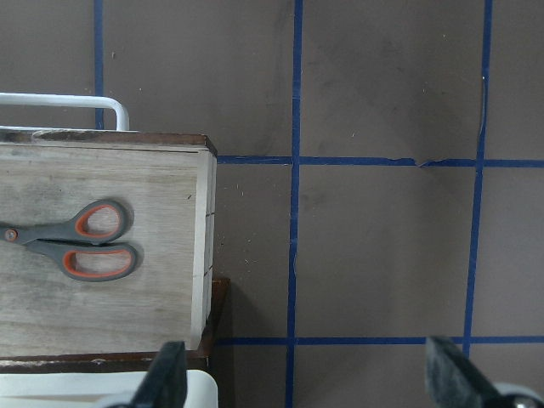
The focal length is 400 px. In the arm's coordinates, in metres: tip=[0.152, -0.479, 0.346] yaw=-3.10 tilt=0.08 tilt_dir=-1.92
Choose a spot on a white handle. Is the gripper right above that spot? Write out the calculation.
White handle: at (76, 101)
Spot straight below the gripper: (276, 238)
Error right in the image ≈ -0.179 m
Error up in the image ≈ 0.146 m
Image right, in the arm's axes = (cos(yaw), sin(yaw)) = (cos(-3.10), sin(-3.10)) = (-0.999, -0.042)
Image up, in the arm's axes = (-sin(yaw), cos(yaw)) = (0.042, -0.999)
Move = error right × image right + error up × image up = -0.179 × (-0.999, -0.042) + 0.146 × (0.042, -0.999) = (0.185, -0.138) m
Goal = tip + move = (0.152, -0.479) + (0.185, -0.138) = (0.337, -0.617) m
Length of the move = √(0.185² + (-0.138)²) = 0.231 m
Lined up (within 0.02 m)? 0.231 ≥ 0.02, so no
